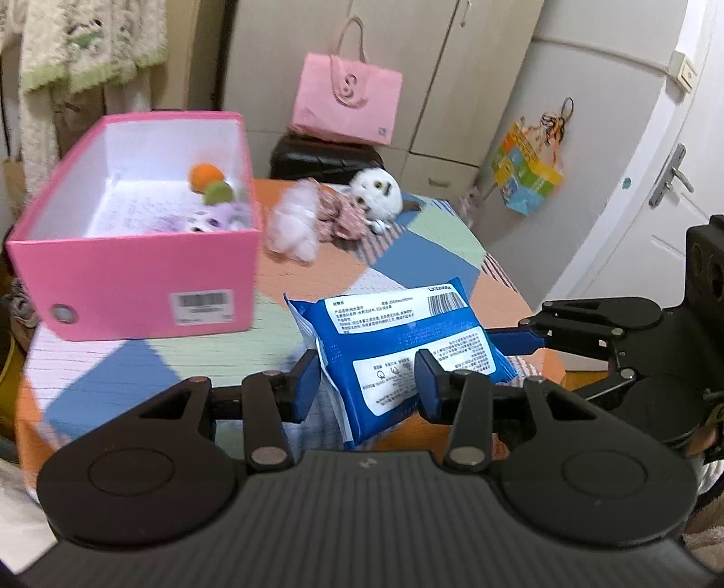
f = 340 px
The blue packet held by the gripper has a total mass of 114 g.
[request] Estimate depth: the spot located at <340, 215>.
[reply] 41 cm.
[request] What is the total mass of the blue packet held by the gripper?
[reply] 114 g
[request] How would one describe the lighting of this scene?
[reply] The scene is brightly and fairly evenly lit.
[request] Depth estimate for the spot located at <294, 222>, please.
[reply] 35 cm.
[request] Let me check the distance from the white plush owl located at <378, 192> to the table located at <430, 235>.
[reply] 11 cm.
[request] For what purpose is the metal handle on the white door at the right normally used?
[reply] Opening and closing the door
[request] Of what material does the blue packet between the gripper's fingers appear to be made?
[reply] Flexible plastic film
